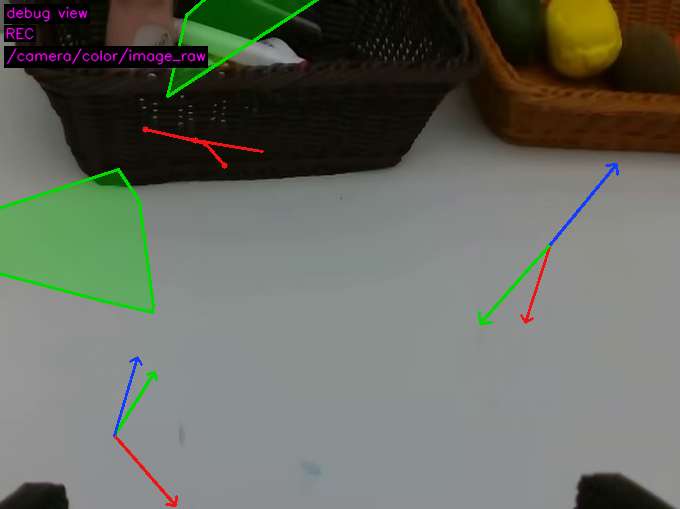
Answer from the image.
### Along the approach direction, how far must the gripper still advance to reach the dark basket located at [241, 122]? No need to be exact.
Estimated 410 mm.

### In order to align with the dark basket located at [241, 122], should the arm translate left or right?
Going by the photo, left.

